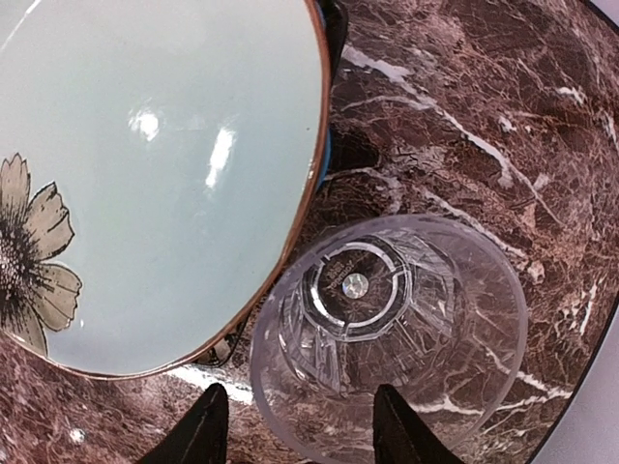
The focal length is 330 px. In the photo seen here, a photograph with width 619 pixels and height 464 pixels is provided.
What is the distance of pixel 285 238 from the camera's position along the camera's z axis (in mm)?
93

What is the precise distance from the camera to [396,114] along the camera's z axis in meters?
0.16

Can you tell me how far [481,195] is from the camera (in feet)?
0.54

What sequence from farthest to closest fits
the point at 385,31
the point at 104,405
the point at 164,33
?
the point at 104,405
the point at 385,31
the point at 164,33

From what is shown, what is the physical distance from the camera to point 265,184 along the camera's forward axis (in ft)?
0.31

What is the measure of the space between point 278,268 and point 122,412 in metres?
0.18

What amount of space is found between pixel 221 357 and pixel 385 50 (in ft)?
0.63

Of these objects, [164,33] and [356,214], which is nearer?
[164,33]

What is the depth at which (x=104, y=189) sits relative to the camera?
4.26 inches

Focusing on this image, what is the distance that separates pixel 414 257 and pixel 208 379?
13.7 cm

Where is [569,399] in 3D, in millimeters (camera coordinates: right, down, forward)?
(220, 137, 185)

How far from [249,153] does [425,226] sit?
4.39 inches

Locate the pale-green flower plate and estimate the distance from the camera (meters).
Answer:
(145, 163), 0.103 meters

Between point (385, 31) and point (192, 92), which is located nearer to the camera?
point (192, 92)

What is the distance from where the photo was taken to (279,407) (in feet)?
0.59

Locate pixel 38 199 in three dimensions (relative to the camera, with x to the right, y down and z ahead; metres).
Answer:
(-0.114, -0.014, 0.112)

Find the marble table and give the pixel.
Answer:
[464, 126]

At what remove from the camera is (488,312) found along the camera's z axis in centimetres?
17.4

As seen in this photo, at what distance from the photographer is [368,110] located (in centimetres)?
16.1
